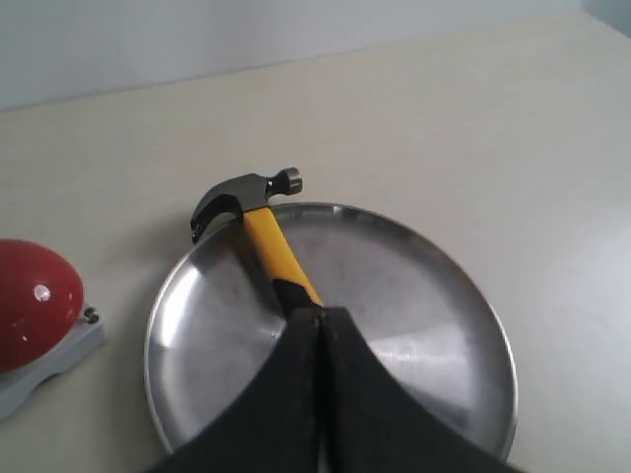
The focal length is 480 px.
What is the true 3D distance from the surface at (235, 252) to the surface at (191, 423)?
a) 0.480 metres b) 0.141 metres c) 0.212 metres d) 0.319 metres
b

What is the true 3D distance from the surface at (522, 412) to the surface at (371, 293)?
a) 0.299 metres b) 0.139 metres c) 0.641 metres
b

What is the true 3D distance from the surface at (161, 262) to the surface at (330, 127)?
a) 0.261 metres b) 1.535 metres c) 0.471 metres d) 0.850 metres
a

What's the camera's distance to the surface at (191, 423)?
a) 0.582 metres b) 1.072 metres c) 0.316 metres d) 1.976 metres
c

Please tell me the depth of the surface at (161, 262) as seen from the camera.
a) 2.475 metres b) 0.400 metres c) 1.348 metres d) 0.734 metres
b

